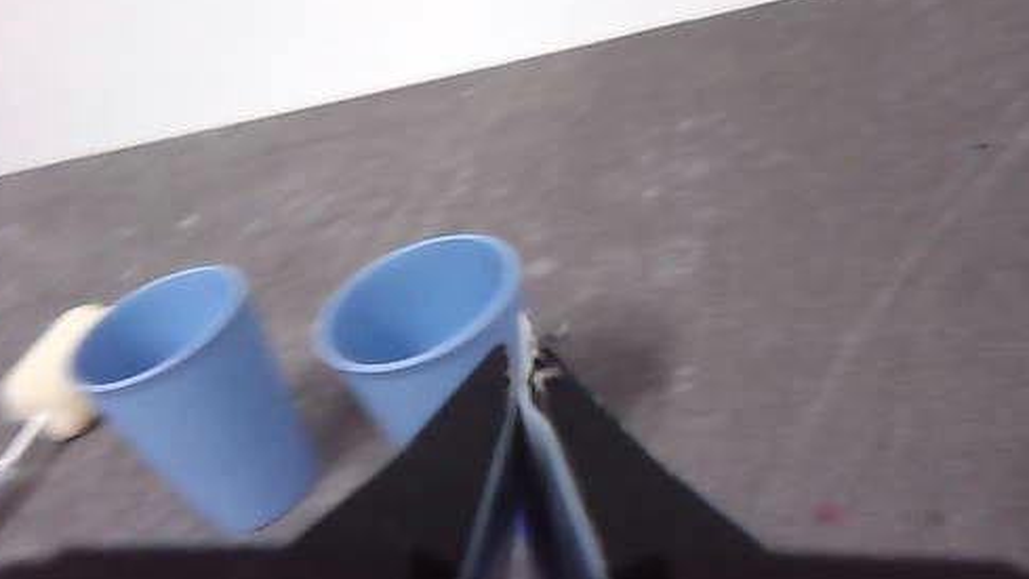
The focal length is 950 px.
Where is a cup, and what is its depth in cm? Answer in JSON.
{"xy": [177, 367], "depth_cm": 38.9}
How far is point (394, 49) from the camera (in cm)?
87.0
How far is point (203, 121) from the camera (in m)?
0.959
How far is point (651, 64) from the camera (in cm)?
74.8
